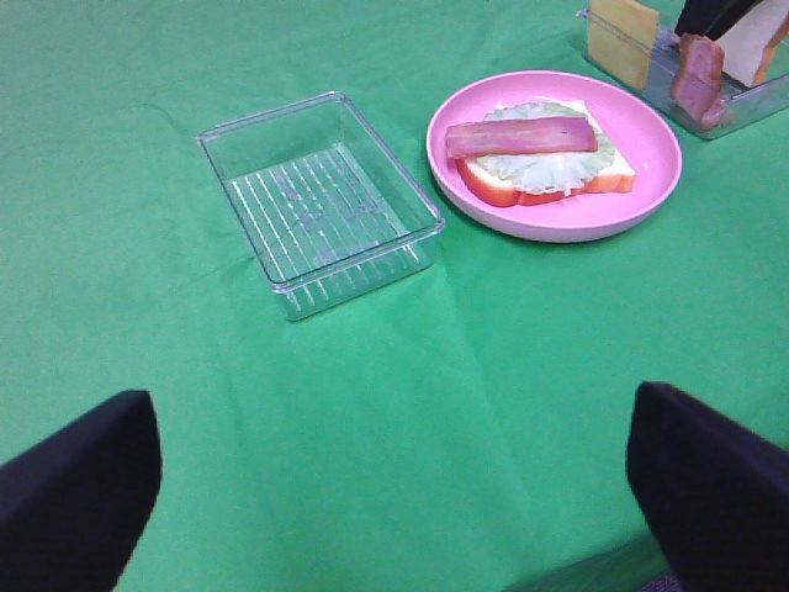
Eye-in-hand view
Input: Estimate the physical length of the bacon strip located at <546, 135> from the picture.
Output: Around 12.6 cm.
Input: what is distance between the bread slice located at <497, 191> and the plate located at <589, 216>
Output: Around 7.7 cm.
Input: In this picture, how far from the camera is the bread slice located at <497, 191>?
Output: Around 49.8 cm.
